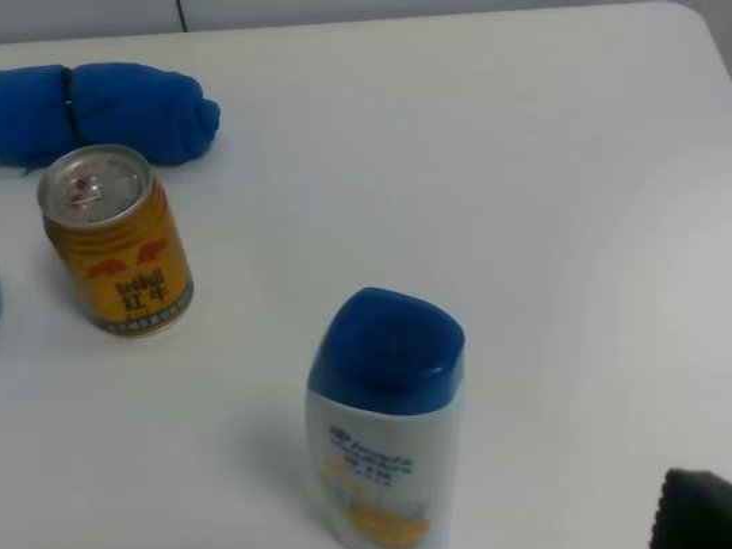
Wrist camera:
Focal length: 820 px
**Question:** If a push sent the yellow can near column 107, row 217 sliding away from the blue cap near column 390, row 354, which direction would it head from the camera's viewpoint, right or left?
**Answer:** Left

**Question:** Would someone who claims the yellow can near column 107, row 217 lies left of the image centre be mistaken?
**Answer:** No

**Question:** If the blue cap near column 390, row 354 and the yellow can near column 107, row 217 swapped places, would the blue cap near column 390, row 354 end up closer to the camera than it is now?
**Answer:** No

